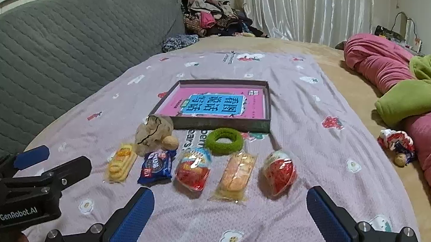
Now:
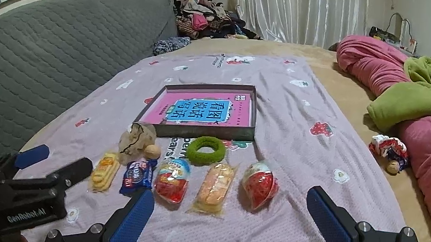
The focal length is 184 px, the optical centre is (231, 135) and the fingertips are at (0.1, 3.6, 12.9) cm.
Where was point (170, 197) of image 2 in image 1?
[193, 184]
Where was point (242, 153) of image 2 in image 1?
[259, 144]
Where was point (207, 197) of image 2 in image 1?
[230, 183]
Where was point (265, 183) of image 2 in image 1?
[286, 169]
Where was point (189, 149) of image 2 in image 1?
[207, 140]
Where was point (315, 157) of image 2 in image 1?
[328, 149]
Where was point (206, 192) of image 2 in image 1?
[228, 179]
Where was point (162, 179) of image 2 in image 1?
[185, 167]
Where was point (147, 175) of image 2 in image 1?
[167, 165]
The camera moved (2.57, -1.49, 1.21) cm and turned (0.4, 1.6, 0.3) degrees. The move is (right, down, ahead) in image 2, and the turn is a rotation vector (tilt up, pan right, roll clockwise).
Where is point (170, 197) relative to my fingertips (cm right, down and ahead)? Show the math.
Same point in image 1: (193, 184)
Lens distortion: too large to triangulate
Depth ≈ 25.3 cm
Right of the camera ≈ -9.1 cm
Down from the camera ≈ 9.2 cm
Offset = (right, down, depth) − fingertips = (-9.1, 9.2, 25.3) − (0.1, 3.6, 12.9) = (-9.2, 5.6, 12.4) cm
Is that point where the fingertips would close? no
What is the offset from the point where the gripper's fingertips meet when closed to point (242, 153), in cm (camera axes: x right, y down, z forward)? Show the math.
Same point in image 1: (259, 144)
Lens distortion: small
With the camera's turn undone = (259, 144) rotated by (-0.4, -1.6, -0.3) degrees = (254, 145)
Parallax in x = 254 − 242 = 12 px
Pixels from centre = 254 − 231 = 23 px
Depth = (focal length × move right − pixels from centre × move ahead) / parallax = (184 × 2.57 − 23 × 1.21) / 12 = (472.88 − 27.83) / 12 = 445.05 / 12 = 37.1 cm
Right of the camera = (x − centre x) × depth / focal length = (242 − 231) × 37.1 / 184 = 2.2 cm
Down from the camera = (y − centre y) × depth / focal length = (153 − 135) × 37.1 / 184 = 3.6 cm
Offset = (right, down, depth) − fingertips = (2.2, 3.6, 37.1) − (0.1, 3.6, 12.9) = (2.1, 0.0, 24.2) cm
Is that point where the fingertips would close? no
